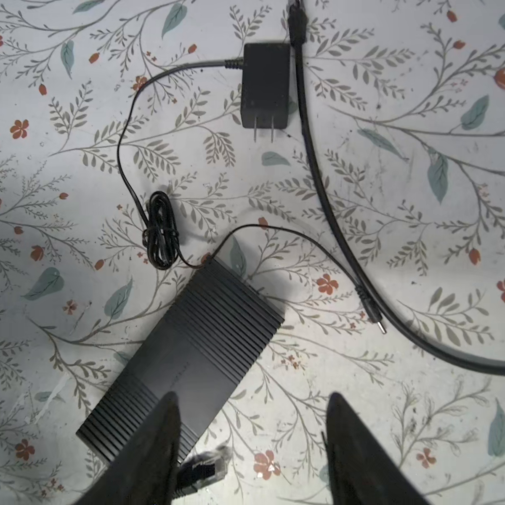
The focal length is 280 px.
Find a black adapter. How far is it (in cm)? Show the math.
Position in the image: (266, 57)
Edges: (242, 84), (288, 86)
Span in pixels = √((288 − 242)² + (86 − 84)²) = 46 px
Physical span ≈ 3.3 cm
Distance from the camera = focal length × physical span ÷ span in pixels = 280 × 3.3 ÷ 46 = 20.1 cm
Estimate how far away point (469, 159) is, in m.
0.213
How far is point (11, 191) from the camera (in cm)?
23.2
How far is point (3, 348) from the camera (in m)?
0.219
